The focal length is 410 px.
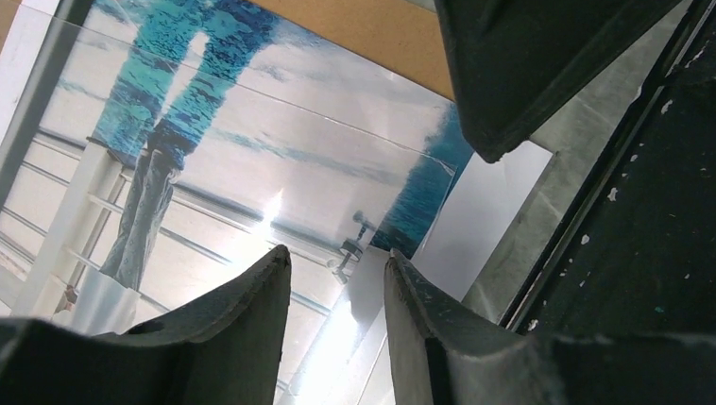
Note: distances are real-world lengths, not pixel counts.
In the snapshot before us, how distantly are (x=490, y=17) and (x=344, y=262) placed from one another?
0.414ft

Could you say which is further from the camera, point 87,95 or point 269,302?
point 87,95

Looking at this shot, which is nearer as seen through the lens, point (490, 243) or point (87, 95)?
point (490, 243)

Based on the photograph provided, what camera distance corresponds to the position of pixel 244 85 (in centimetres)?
20.1

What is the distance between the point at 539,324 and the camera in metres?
0.17

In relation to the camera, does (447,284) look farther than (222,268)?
No

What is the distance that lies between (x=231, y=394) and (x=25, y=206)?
241mm

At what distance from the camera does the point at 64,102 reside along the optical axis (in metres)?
0.23

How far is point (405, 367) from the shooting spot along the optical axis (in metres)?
0.08

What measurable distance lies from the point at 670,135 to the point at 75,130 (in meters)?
0.29

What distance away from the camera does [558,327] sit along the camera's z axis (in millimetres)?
165

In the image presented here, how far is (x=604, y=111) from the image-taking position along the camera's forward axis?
0.535ft

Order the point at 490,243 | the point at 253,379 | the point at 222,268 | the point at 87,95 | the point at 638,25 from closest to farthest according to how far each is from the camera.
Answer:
the point at 638,25
the point at 253,379
the point at 490,243
the point at 222,268
the point at 87,95

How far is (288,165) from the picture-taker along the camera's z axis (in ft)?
0.64

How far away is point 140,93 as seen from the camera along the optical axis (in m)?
0.22

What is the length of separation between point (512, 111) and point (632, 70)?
0.10m

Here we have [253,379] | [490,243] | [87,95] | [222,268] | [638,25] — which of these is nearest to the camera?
[638,25]

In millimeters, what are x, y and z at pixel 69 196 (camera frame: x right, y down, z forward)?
(-165, -3, 229)

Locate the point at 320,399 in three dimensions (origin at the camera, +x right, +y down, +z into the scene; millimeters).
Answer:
(-18, 93, 190)

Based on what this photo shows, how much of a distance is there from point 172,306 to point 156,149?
83 millimetres

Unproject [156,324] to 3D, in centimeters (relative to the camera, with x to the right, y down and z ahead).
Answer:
(-3.9, 2.4, 7.8)

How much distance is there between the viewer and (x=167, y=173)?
212 mm

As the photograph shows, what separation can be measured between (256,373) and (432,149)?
11.8cm
